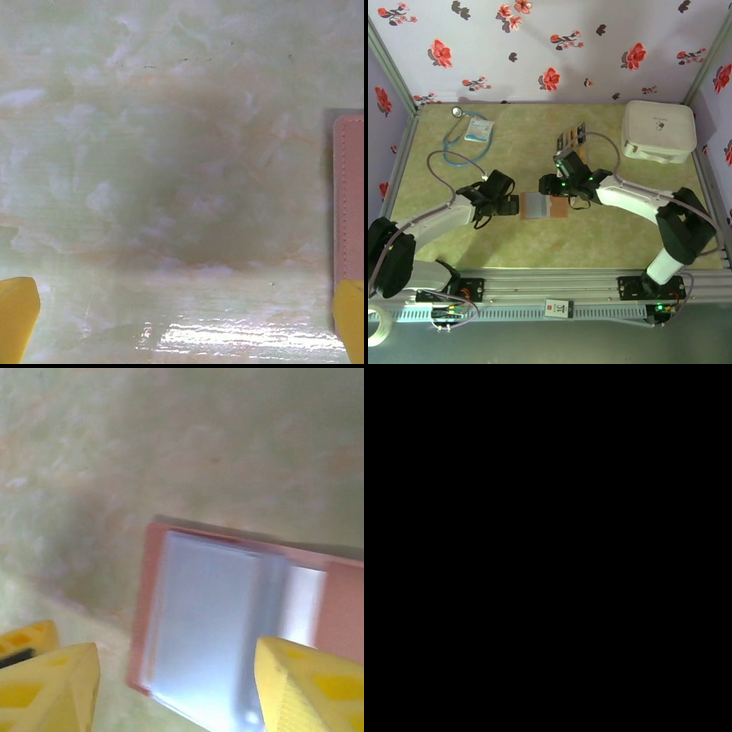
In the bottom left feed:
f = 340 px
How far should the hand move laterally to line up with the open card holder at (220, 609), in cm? Right 2.5 centimeters.
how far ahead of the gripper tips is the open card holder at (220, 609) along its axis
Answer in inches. 3.0 inches.
